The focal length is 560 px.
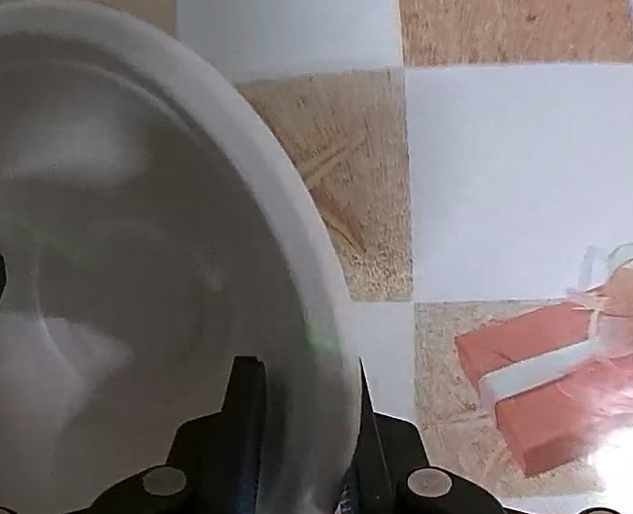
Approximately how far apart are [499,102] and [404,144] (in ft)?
0.098

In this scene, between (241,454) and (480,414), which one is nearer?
(241,454)

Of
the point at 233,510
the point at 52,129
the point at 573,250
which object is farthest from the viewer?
the point at 573,250

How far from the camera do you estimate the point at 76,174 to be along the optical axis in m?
0.136

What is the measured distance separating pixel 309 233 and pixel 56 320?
0.099 meters

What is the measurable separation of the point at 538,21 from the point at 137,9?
12.5 centimetres

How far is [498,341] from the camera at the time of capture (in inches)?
6.26

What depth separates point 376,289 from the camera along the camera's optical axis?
0.164m

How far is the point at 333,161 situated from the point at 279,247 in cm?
7.7

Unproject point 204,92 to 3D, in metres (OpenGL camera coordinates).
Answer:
(-0.018, 0.027, -0.089)

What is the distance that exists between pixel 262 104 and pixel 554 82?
3.37 inches

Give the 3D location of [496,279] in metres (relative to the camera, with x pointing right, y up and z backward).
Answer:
(0.052, -0.007, -0.156)

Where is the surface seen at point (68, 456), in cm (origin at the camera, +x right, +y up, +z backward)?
(-7.2, -5.9, -14.5)

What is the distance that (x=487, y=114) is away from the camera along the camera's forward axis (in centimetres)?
14.9

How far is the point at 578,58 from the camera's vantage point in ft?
0.460

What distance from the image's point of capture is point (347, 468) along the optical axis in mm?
93

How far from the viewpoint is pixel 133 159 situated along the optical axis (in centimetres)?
13.7

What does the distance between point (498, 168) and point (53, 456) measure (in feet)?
0.499

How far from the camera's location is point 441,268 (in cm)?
15.9

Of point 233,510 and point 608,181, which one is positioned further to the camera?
point 608,181

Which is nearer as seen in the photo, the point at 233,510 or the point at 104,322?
the point at 233,510

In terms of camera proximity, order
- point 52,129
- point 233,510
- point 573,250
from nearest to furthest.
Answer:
point 233,510 → point 52,129 → point 573,250

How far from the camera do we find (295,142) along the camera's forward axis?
16.1cm
